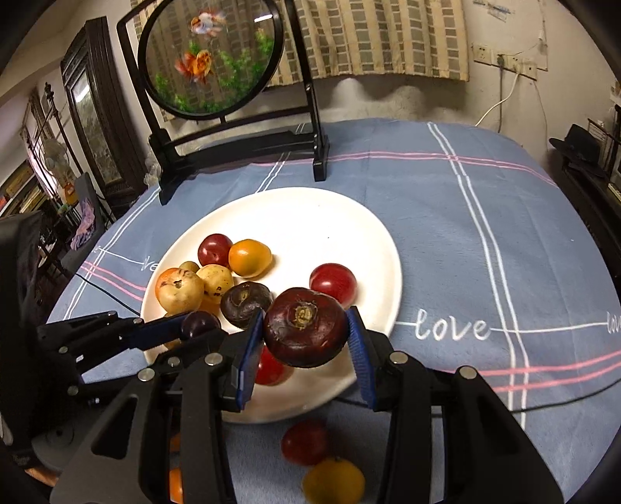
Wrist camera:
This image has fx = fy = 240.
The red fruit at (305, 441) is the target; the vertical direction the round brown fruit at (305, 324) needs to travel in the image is down.
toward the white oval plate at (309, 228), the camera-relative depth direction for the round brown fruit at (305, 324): farther
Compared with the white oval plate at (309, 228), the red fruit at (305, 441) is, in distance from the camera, closer.
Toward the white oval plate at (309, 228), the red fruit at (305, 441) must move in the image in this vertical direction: up.
